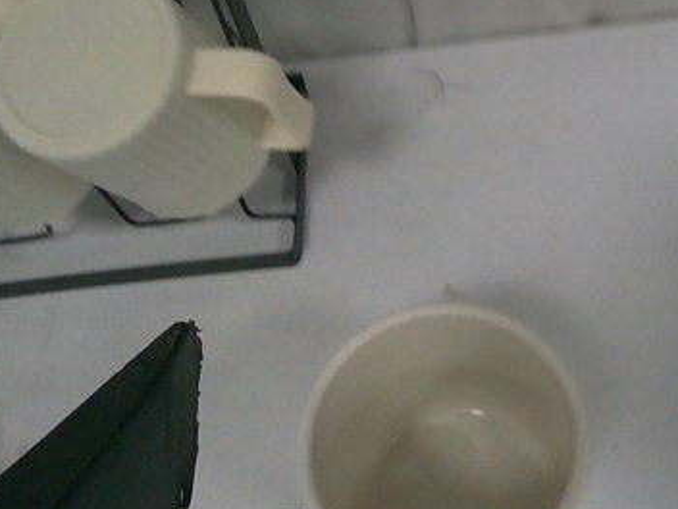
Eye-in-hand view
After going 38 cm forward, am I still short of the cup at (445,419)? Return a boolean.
false
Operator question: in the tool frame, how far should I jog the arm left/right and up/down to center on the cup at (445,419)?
right 0.3 cm; down 19.9 cm
